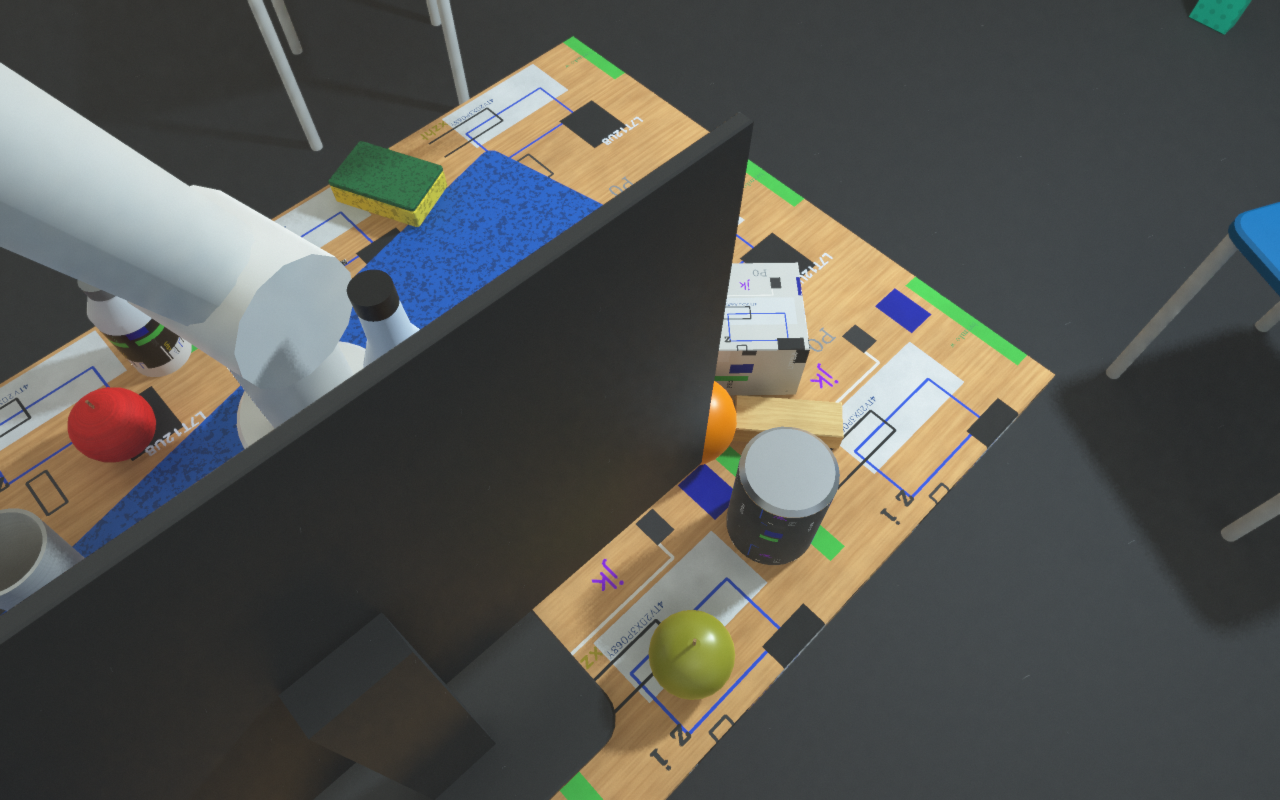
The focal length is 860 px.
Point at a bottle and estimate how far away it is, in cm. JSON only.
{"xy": [136, 334], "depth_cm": 73.9}
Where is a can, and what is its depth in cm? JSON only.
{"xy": [781, 494], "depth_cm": 61.6}
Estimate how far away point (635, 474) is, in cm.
53.2
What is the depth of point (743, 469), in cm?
62.7
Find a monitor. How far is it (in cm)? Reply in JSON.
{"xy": [402, 536], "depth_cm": 36.8}
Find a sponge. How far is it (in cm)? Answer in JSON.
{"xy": [388, 183], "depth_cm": 87.4}
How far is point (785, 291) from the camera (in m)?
0.750
